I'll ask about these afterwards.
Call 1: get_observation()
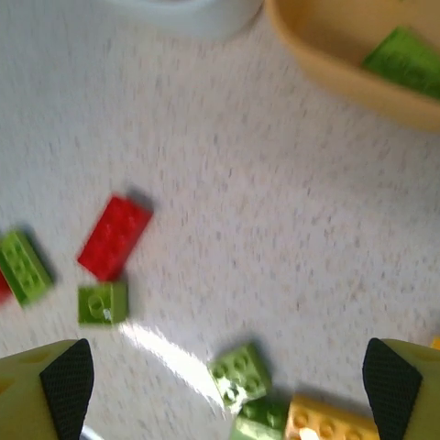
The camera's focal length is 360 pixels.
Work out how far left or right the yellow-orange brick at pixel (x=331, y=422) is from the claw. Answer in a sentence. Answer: The lateral shift required before the jaws line up with the yellow-orange brick at pixel (x=331, y=422) is 6.6 cm right.
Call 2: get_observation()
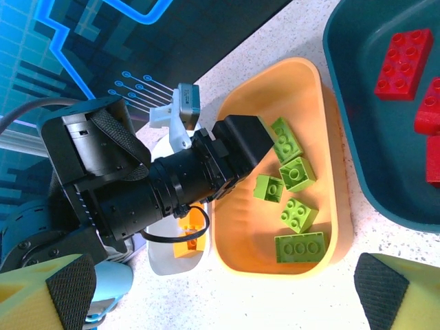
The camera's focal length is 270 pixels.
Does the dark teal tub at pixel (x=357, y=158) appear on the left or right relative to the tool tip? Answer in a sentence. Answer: With respect to the fingers, the dark teal tub at pixel (x=357, y=158) is located on the right.
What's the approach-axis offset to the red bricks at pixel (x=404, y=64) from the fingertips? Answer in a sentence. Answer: Along where the gripper points, the separation between its tips and the red bricks at pixel (x=404, y=64) is 20.7 cm.
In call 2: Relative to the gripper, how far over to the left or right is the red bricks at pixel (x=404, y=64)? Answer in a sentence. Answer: Laterally, the red bricks at pixel (x=404, y=64) lie away from the gripper tips by 17.4 cm right.
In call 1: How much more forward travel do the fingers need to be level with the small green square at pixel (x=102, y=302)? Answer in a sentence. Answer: Ignoring sideways offset, the small green square at pixel (x=102, y=302) is ahead of the fingertips along the gripper's pointing direction by 14.9 cm.
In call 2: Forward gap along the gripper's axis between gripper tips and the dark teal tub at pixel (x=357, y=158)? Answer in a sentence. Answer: The remaining forward travel before the fingers are even with the dark teal tub at pixel (x=357, y=158) is 14.0 cm.
